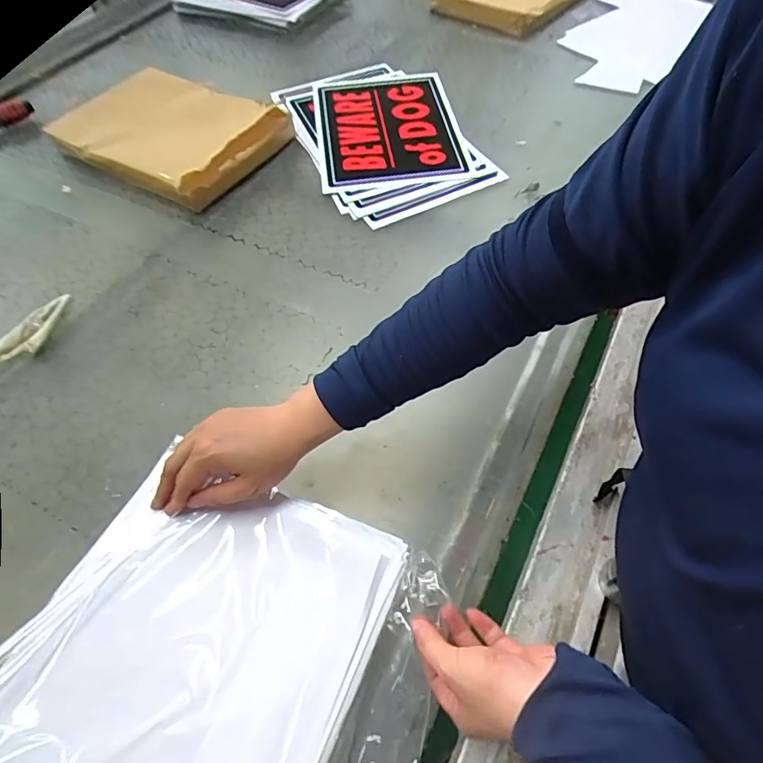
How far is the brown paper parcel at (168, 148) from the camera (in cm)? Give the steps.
Opposite edges: (46, 126), (292, 137)
Physical span ≈ 42.8 cm
Apparent span = √((292 − 46)² + (137 − 126)²) = 246 px
Focal length ≈ 490 px
Depth = focal length × physical span ÷ apparent span = 490 × 42.8 ÷ 246 = 85.3 cm
